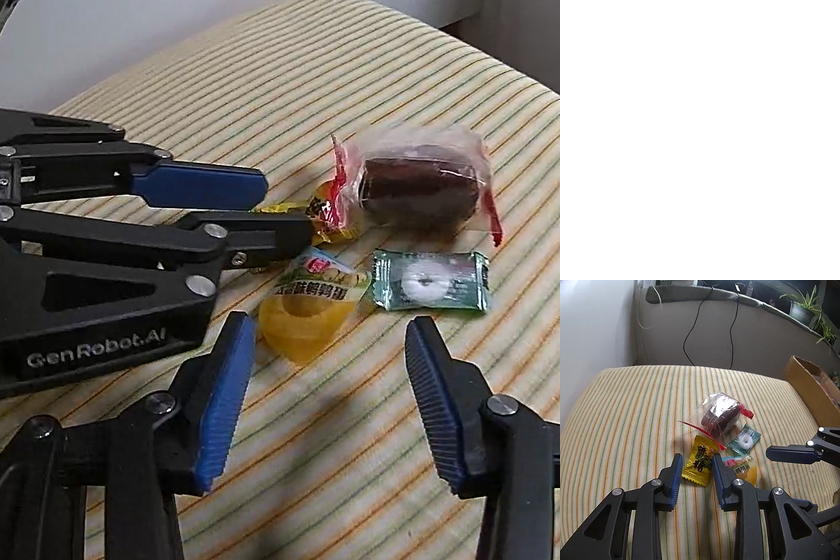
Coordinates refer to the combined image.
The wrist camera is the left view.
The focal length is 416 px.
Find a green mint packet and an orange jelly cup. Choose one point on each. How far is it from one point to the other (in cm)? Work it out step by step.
Green mint packet: at (430, 280), depth: about 15.3 cm
Orange jelly cup: at (306, 316), depth: about 14.1 cm
Offset in the image plane: about 4.8 cm
Depth offset = 15.3 - 14.1 = 1.2 cm
Straight-line distance = sqrt(offset in the image plane^2 + depth offset^2) = sqrt(4.8^2 + 1.2^2) = 4.9 cm
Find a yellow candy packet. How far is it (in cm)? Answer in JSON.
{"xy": [323, 215], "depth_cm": 15.7}
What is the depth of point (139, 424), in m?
0.067
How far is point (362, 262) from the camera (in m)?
0.165
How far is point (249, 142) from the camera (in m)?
0.214
